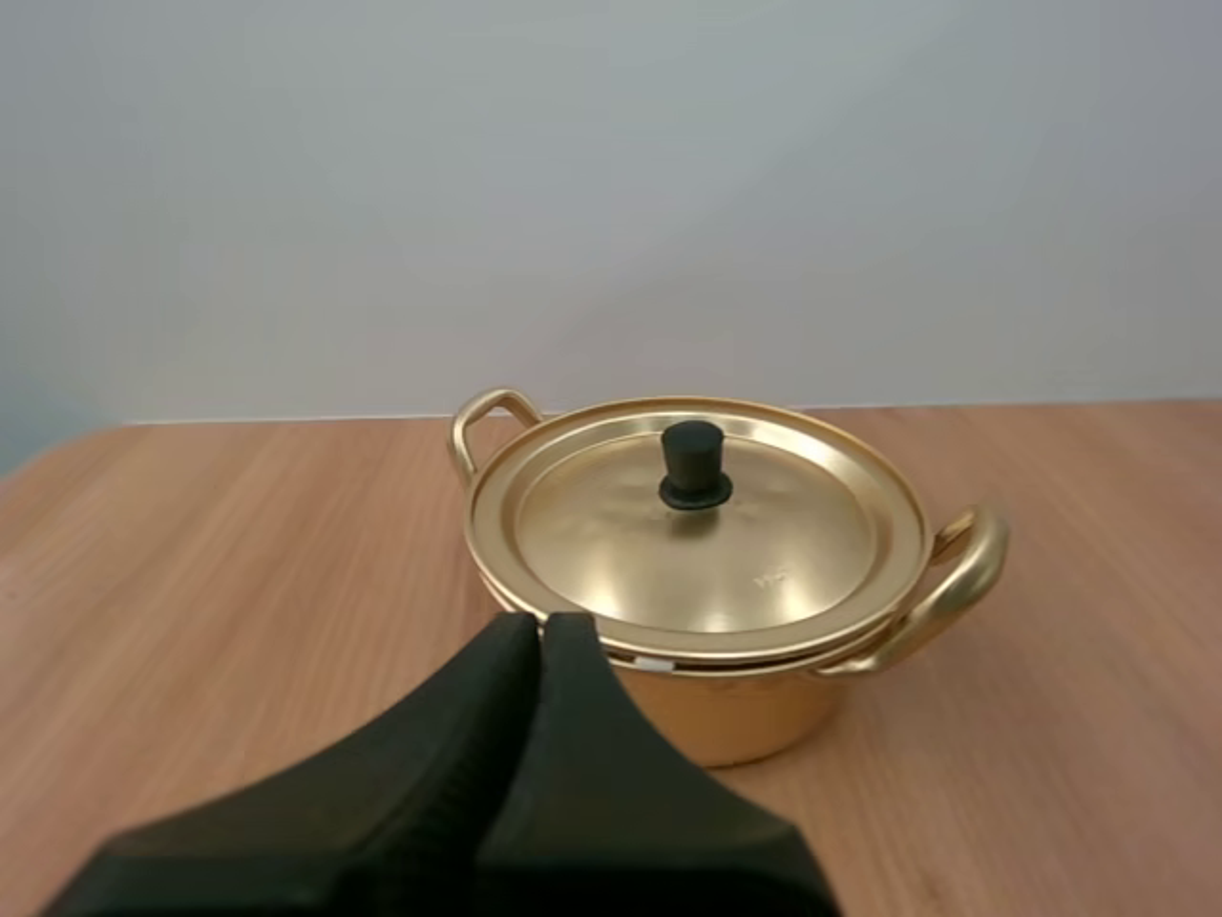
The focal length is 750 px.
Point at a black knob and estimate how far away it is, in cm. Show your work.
Location: (694, 486)
Edges: (695, 421), (695, 509)
Size in the image = 509 - 421 = 88 px
Real size ≈ 3.1 cm
Distance = focal length * real size / size in the image = 750 * 3.1 / 88 = 26.4 cm
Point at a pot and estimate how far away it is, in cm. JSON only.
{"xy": [745, 553], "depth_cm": 24.7}
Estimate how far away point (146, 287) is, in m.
0.451
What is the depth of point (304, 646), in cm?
31.6
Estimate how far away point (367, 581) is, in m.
0.353
